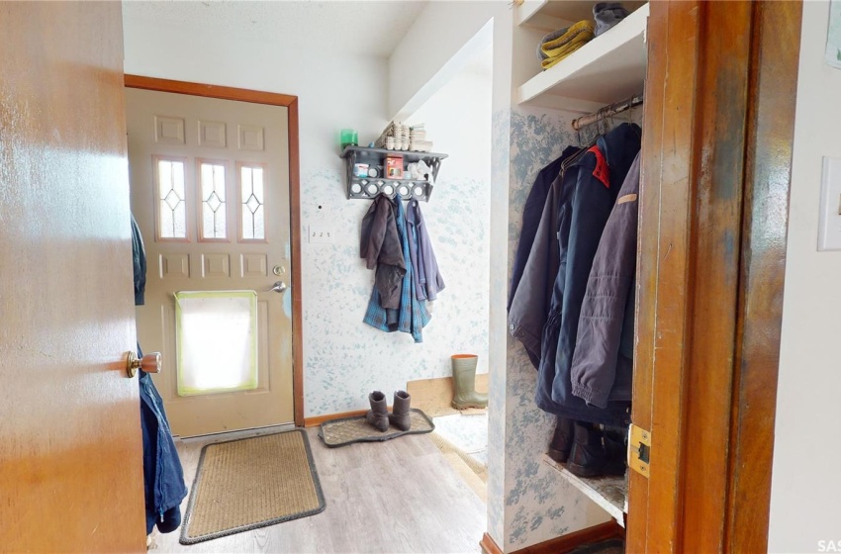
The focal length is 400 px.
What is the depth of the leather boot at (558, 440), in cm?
140.5
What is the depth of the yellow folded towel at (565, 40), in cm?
116.2
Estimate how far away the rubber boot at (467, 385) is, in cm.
289.3
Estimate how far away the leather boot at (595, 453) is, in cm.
129.2
